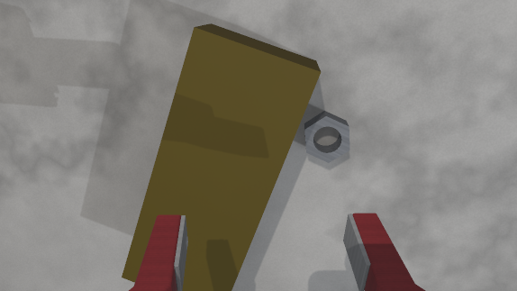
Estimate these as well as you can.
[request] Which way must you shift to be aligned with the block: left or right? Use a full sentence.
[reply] Relative to my fingers, the block is on my left.
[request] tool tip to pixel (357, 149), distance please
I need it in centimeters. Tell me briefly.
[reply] Distance from the fingertips to pixel (357, 149): 8.2 cm.
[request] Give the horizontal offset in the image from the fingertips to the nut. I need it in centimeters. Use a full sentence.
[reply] The horizontal offset in the image from the tool tip to the nut is 3.5 cm right.
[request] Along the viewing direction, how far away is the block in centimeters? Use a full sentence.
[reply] Looking through the camera, the block is about 16.4 cm away.
